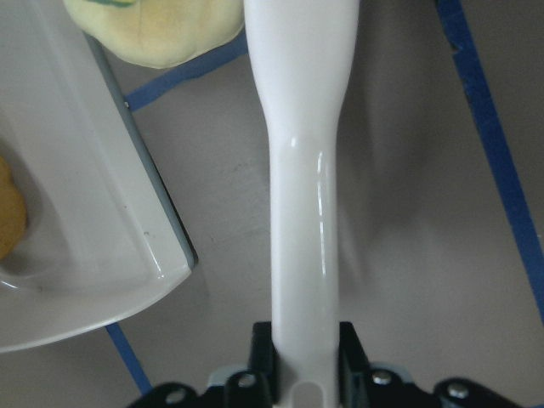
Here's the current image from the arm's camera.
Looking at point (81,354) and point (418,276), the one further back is point (81,354).
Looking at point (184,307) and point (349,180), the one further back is point (184,307).
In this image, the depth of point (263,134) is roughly 20.0 cm.
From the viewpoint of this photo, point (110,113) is 21.3 cm away.
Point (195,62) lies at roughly 19.8 cm from the camera.
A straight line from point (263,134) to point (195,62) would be 5.0 cm long.
